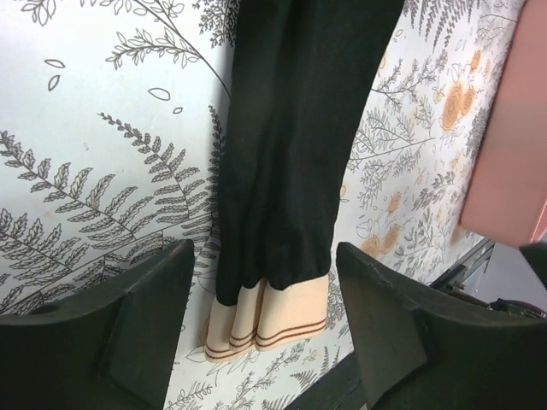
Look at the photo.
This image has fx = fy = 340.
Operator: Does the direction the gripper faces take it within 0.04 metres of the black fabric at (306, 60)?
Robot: no
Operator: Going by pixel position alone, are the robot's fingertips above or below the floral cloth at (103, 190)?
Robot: below
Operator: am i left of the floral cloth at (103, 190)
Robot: no
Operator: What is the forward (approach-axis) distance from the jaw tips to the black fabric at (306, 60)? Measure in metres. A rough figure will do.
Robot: 0.05
